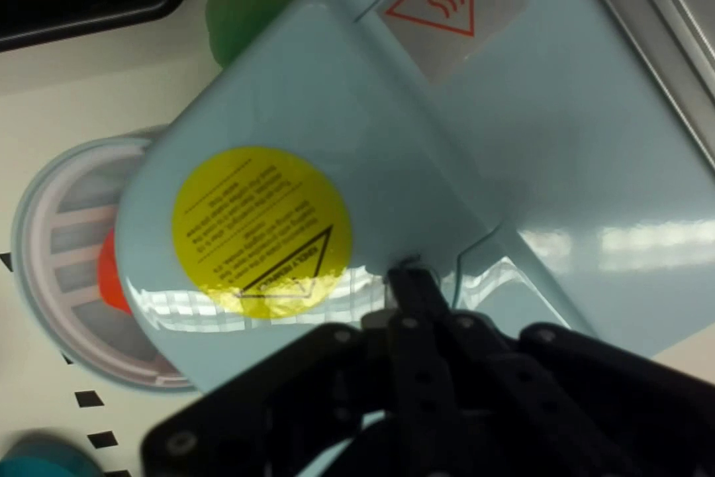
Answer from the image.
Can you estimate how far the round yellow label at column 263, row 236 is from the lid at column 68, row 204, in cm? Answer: Straight line: 9.2 cm.
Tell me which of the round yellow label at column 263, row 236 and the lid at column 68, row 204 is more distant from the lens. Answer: I think the lid.
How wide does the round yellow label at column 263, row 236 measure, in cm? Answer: My estimate is 6.4 cm.
